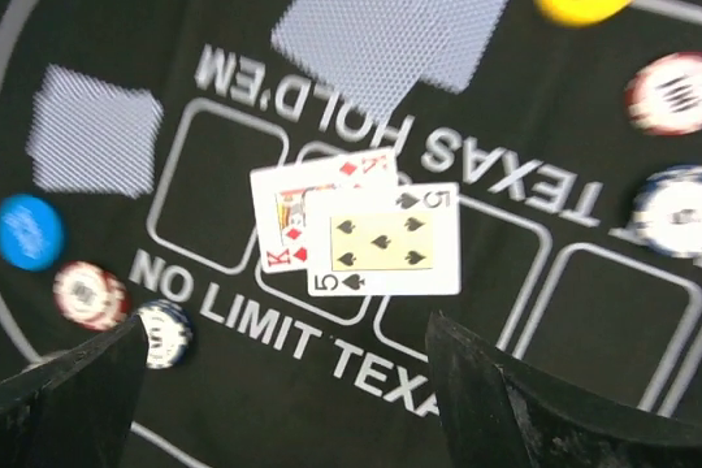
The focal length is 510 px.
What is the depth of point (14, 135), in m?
0.353
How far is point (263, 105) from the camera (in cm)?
31.0
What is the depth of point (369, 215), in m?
0.299
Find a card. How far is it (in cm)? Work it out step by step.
Position in the image: (378, 241)
Edges: (306, 241), (458, 238)
Span in pixels = √((458 - 306)² + (241 - 238)²) = 152 px
Actual span ≈ 8.8 cm
Depth = focal length · actual span / span in pixels = 510 · 8.8 / 152 = 29.5 cm
